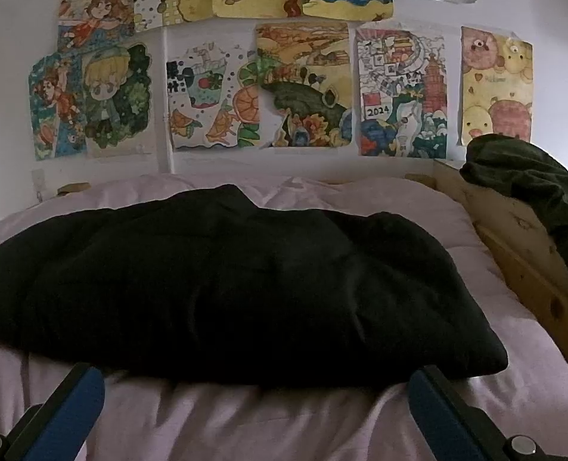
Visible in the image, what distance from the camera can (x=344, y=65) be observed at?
0.923 metres

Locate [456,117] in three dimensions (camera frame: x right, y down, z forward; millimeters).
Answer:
(496, -327, 927)

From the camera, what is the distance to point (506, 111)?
2.937 ft

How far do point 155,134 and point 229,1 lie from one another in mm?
454

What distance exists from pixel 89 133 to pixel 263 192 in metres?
0.632

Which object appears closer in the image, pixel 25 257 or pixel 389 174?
pixel 25 257

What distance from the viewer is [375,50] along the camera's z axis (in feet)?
2.957

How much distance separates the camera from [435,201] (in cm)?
68.4

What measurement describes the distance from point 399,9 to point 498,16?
1.059 feet

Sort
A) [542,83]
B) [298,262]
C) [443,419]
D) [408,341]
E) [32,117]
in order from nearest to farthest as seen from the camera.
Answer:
[443,419] → [408,341] → [298,262] → [542,83] → [32,117]

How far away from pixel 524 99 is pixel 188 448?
117.3cm

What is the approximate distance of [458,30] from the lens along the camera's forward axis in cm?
84.9

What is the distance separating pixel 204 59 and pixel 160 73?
0.142 m

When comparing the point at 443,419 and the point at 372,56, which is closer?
the point at 443,419

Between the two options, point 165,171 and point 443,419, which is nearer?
point 443,419

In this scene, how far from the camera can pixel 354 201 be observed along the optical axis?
0.776 meters

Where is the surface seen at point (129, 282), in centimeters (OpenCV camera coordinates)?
(-12.3, 4.0, 26.9)

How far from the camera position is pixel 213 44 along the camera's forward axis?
93.1 centimetres

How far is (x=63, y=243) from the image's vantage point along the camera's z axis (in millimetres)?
348

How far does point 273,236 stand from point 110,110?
3.132 ft

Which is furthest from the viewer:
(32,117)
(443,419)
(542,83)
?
(32,117)

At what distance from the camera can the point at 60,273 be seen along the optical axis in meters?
0.286

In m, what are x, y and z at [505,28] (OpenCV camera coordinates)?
(0.672, -0.615, 0.824)
